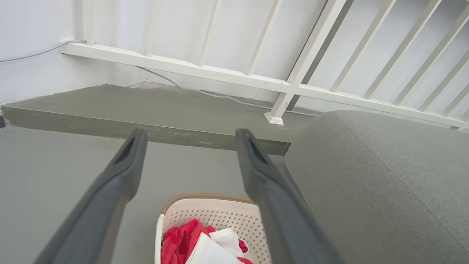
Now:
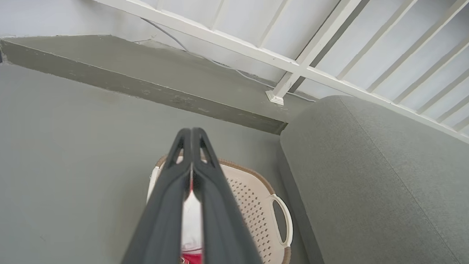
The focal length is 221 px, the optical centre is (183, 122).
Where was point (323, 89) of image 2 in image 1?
[319, 103]
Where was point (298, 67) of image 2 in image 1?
[290, 86]
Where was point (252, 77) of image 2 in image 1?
[248, 101]
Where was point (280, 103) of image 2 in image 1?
[280, 123]
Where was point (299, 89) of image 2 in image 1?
[297, 105]
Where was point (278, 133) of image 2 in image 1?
[283, 154]
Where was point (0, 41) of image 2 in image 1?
[2, 108]
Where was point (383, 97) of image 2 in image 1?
[381, 101]
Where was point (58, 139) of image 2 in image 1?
[64, 196]
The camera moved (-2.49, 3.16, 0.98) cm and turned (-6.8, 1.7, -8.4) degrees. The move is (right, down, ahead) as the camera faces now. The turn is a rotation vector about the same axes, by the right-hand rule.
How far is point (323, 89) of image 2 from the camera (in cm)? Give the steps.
In image 1: (319, 103)
Lens distortion: small
Without the rotation = (319, 103) rotated by (6.8, -1.7, 8.4) degrees = (315, 97)
Shift in x = 315 − 323 = -8 px, too small to triangulate
Depth by eye ≈ 113.1 cm
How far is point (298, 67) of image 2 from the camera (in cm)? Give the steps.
In image 1: (290, 86)
Lens distortion: small
Without the rotation = (290, 86) rotated by (6.8, -1.7, 8.4) degrees = (290, 75)
Shift in x = 290 − 298 = -8 px, too small to triangulate
Depth by eye ≈ 86.0 cm
